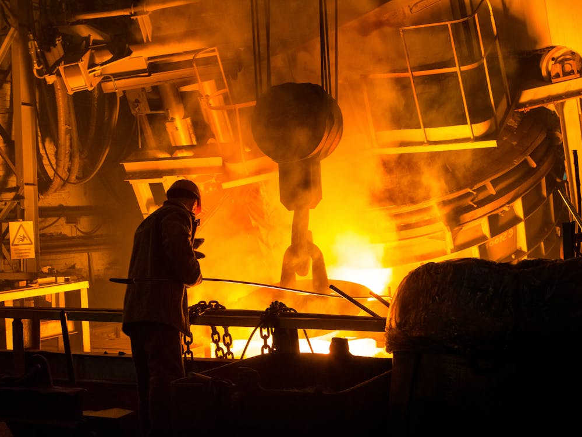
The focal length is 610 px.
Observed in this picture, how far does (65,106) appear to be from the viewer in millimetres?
8630

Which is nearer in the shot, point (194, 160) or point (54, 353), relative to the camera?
point (54, 353)

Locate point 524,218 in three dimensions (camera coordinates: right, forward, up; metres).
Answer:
(2.20, 5.82, 0.00)

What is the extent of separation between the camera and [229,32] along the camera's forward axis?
20.4 ft

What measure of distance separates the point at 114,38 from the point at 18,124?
8.49ft

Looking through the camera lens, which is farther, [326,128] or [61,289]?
[61,289]

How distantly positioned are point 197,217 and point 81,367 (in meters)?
2.33

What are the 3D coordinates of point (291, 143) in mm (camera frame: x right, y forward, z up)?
(2, 3518, 430)

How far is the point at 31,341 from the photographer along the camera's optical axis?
14.8ft

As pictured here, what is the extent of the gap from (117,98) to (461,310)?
6.70 meters

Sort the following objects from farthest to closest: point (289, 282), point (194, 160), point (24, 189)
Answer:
point (24, 189), point (194, 160), point (289, 282)

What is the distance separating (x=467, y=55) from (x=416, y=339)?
4.52m

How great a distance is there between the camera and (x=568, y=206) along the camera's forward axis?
4419mm

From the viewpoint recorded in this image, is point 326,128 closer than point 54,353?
Yes

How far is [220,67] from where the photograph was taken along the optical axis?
6.00 metres

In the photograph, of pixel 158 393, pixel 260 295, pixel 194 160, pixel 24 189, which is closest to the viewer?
pixel 158 393

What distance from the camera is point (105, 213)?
432 inches

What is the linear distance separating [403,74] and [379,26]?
2.22 feet

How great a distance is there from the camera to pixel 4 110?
8.55 m

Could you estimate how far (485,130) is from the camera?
5.55 meters

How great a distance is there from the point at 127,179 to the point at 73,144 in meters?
3.20

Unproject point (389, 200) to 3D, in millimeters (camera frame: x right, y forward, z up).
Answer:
(937, 5867, 175)

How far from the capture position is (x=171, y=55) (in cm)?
642
